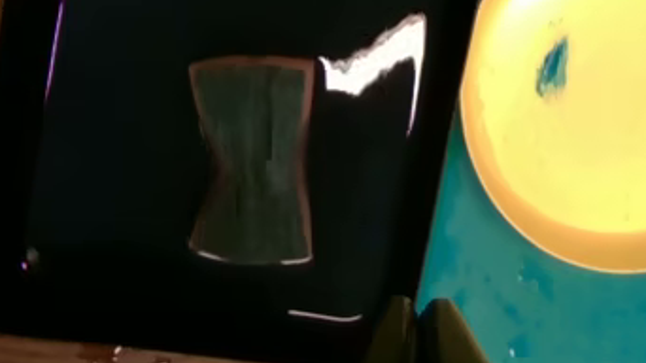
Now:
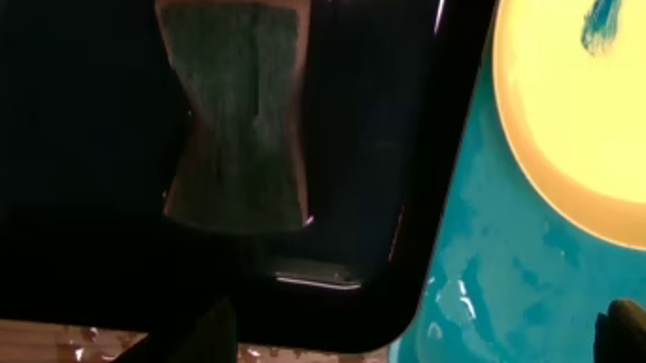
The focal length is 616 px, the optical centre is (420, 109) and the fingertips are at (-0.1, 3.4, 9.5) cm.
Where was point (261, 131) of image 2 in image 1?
[273, 172]
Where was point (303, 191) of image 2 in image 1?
[308, 228]
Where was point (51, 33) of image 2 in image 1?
[100, 97]
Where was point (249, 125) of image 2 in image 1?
[264, 167]
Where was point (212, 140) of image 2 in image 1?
[232, 181]
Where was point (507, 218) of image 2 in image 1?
[486, 254]
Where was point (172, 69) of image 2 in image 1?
[200, 122]
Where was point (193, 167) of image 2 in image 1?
[215, 204]
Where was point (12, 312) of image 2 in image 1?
[56, 334]
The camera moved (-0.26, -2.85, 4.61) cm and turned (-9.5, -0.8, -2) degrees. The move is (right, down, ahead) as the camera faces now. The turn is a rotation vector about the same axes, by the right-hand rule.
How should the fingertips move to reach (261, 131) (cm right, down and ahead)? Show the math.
Match in image 1: (273, 172)
Lens distortion: small
With the camera's turn undone = (273, 172) rotated by (9.5, 0.8, 2) degrees = (282, 65)
Shift in y = 65 − 131 = -66 px
Pixels from centre = 65 − 109 = -44 px
Depth = (focal length × move down − pixels from centre × move ahead) / shift = (616 × (-2.85) − (-44) × 4.61) / (-66) = (-1755.6 − (-202.84)) / (-66) = -1552.76 / (-66) = 23.5 cm
Right of the camera = (x − centre x) × depth / focal length = (261 − 420) × 23.5 / 616 = -6.1 cm
Down from the camera = (y − centre y) × depth / focal length = (131 − 109) × 23.5 / 616 = 0.8 cm
Offset = (right, down, depth) − fingertips = (-6.1, 0.8, 23.5) − (-0.1, 3.4, 9.5) = (-6.0, -2.6, 14.0) cm
Between the fingers? no
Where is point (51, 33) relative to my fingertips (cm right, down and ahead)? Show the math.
Match in image 1: (100, 97)
Lens distortion: small
With the camera's turn undone = (100, 97) rotated by (9.5, 0.8, 2) degrees = (107, -17)
Shift in x = 107 − 51 = 56 px
Pixels from centre = 107 − 420 = -313 px
Depth = (focal length × move right − pixels from centre × move ahead) / shift = (616 × (-0.26) − (-313) × 4.61) / 56 = (-160.16 − (-1442.93)) / 56 = 1282.77 / 56 = 22.9 cm
Right of the camera ≈ -13.9 cm
Down from the camera ≈ -2.9 cm
Offset = (right, down, depth) − fingertips = (-13.9, -2.9, 22.9) − (-0.1, 3.4, 9.5) = (-13.8, -6.3, 13.4) cm
Between the fingers? no
